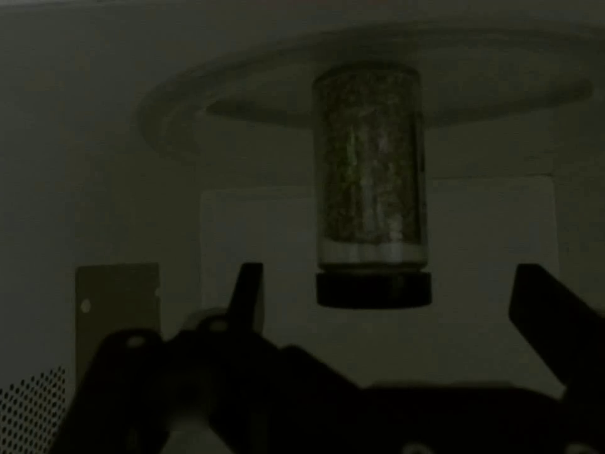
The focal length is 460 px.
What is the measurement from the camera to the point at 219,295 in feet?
1.58

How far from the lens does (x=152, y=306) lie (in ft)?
1.17

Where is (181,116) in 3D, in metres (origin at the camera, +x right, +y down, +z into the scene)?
(-0.065, -0.059, 0.246)

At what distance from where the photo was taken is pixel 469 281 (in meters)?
0.46

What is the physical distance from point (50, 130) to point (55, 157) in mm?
14

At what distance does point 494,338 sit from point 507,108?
28.1 centimetres

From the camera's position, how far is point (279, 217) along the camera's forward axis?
1.567 feet

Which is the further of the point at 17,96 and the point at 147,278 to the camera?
the point at 147,278

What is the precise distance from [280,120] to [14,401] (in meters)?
0.19

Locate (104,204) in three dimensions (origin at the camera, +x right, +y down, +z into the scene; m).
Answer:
(-0.126, -0.014, 0.294)

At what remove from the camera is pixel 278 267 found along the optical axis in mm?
477

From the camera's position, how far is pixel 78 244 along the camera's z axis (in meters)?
0.26

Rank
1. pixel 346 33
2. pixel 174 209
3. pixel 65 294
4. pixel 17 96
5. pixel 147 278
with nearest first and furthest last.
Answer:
pixel 346 33 < pixel 17 96 < pixel 65 294 < pixel 147 278 < pixel 174 209

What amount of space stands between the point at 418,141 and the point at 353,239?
0.167 feet

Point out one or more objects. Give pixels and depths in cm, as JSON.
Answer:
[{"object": "turntable", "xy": [514, 72], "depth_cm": 19.8}, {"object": "small bottle", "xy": [370, 166], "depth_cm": 17.9}]

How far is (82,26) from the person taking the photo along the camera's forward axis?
0.474 feet

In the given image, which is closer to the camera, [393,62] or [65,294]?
[393,62]

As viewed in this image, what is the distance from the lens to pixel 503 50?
173mm
